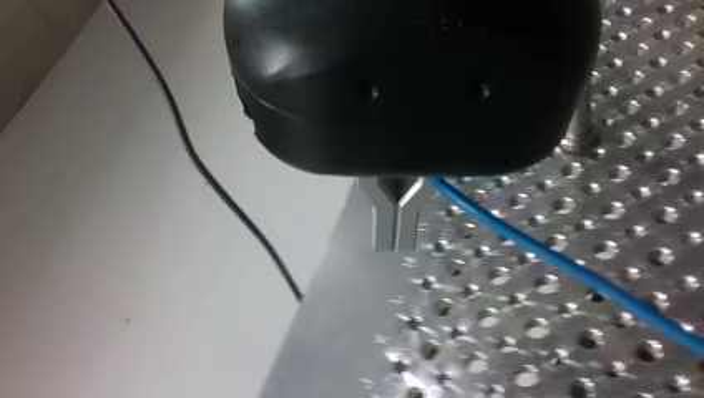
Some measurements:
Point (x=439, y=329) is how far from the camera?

About 22.4 cm from the camera.

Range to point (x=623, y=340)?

19.5 cm or so.

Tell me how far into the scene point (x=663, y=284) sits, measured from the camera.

Its depth is about 20.0 cm.

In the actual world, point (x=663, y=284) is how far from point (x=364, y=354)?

They're about 12.7 cm apart.

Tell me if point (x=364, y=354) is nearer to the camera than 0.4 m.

Yes.

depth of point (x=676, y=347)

I'd say 18.7 cm.

